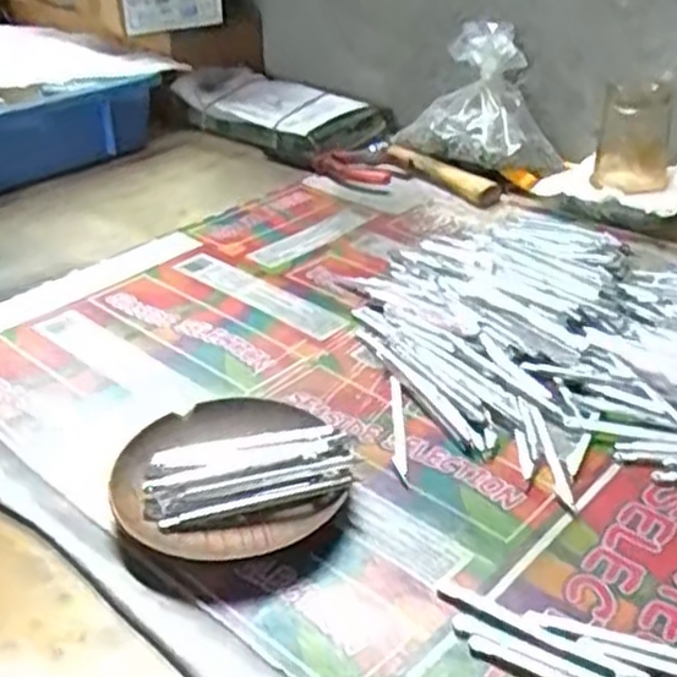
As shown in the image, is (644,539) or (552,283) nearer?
(644,539)

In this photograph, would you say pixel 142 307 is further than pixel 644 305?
Yes

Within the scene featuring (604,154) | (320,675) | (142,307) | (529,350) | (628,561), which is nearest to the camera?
(320,675)

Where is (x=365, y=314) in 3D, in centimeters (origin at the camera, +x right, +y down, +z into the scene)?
(1.8, -1.6, 56.2)

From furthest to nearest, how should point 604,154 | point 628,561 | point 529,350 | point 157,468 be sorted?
point 604,154, point 529,350, point 157,468, point 628,561

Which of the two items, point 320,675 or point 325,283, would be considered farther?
point 325,283

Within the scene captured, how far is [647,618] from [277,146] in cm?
57.4

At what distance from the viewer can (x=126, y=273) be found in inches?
24.94

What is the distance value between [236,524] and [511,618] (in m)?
0.130

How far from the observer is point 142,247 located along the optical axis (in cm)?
65.9

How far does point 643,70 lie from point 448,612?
0.500 m

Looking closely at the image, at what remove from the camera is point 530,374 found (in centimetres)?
50.3

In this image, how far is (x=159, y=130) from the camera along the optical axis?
2.744ft

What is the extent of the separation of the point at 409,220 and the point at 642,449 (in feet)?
0.992

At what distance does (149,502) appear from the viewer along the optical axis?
0.406 meters

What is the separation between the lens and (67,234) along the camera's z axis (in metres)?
0.680

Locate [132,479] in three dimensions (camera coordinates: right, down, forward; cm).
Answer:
(-10.1, 6.9, 42.1)

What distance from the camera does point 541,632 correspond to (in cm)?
35.6

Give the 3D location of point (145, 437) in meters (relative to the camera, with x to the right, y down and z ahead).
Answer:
(-0.101, 0.052, 0.448)

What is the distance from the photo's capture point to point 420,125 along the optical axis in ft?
2.544

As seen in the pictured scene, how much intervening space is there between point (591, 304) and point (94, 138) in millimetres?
492

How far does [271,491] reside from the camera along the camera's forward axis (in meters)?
0.411

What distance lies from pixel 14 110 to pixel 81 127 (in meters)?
0.072
